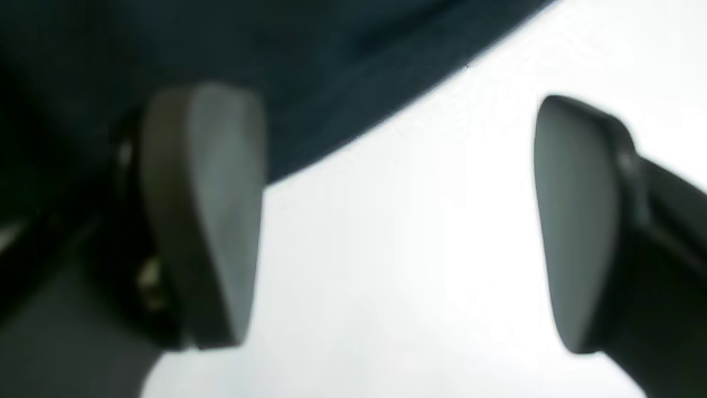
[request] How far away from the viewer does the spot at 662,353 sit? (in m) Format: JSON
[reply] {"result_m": 0.075}
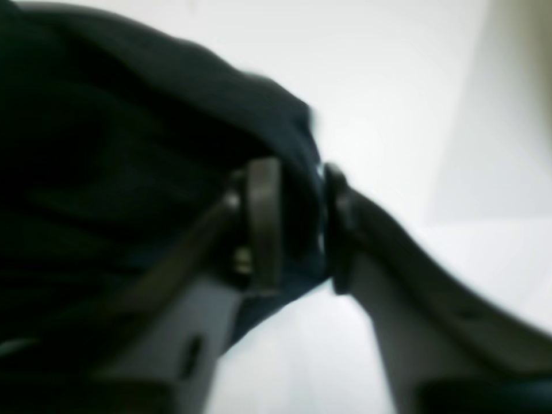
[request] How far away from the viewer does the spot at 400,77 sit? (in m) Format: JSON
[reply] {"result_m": 0.237}
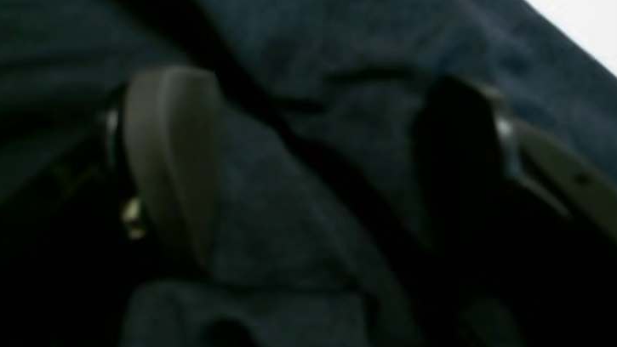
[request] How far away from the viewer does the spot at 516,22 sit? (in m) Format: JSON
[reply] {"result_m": 0.125}
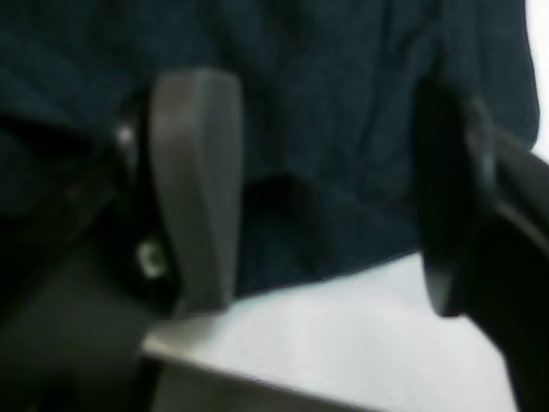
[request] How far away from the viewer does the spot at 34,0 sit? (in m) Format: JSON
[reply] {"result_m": 0.160}
